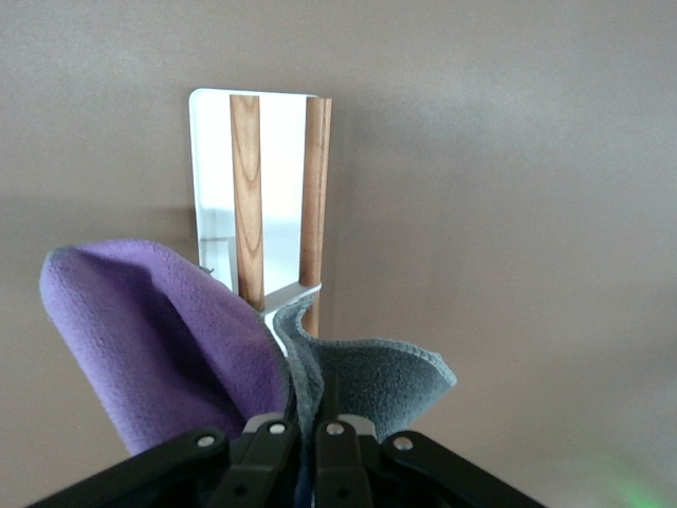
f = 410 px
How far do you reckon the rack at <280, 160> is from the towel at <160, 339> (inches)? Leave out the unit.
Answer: 7.5
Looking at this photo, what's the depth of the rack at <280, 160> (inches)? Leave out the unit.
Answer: 13.1
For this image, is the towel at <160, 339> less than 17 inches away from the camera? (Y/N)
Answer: Y
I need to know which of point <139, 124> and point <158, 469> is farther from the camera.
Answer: point <139, 124>
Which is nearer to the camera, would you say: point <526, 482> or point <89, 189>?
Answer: point <89, 189>
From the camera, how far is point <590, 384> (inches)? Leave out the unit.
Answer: 21.7
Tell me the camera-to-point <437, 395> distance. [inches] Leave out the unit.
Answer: 7.0
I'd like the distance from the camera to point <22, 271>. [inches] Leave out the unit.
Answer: 12.6
